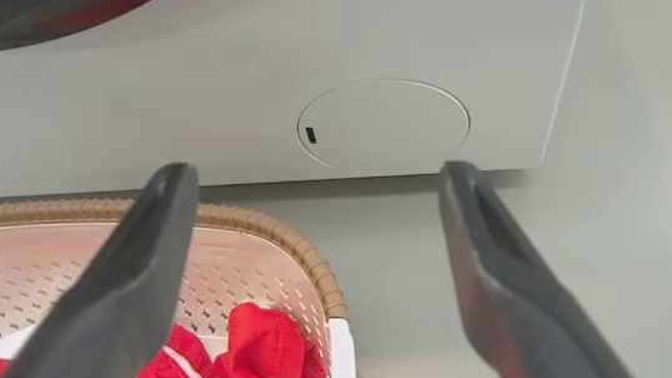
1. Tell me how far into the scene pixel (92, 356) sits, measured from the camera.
around 0.076 metres
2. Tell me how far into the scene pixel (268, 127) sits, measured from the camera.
around 0.394 metres
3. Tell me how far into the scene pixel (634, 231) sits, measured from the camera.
around 0.428 metres
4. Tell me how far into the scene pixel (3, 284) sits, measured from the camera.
around 0.381 metres
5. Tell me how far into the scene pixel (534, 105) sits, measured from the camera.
around 0.376 metres
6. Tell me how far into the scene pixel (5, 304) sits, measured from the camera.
around 0.399 metres
